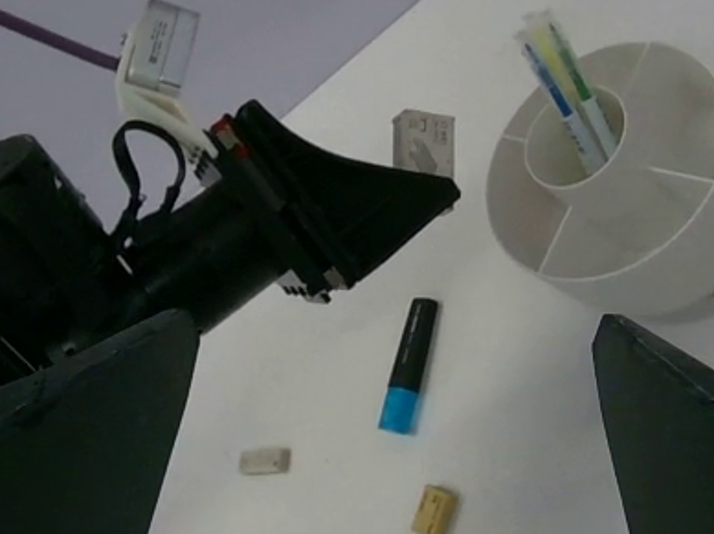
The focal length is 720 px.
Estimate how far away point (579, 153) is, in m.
0.410
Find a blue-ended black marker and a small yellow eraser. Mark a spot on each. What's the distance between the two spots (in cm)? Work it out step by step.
Blue-ended black marker: pixel (399, 406), depth: about 53.5 cm
Small yellow eraser: pixel (435, 507), depth: about 48.4 cm
Difference across the image: about 6.2 cm
Depth difference = 53.5 - 48.4 = 5.1 cm
Distance = sqrt(difference across the image^2 + depth difference^2) = sqrt(6.2^2 + 5.1^2) = 8.0 cm
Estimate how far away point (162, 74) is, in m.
0.319
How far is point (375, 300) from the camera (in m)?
0.615
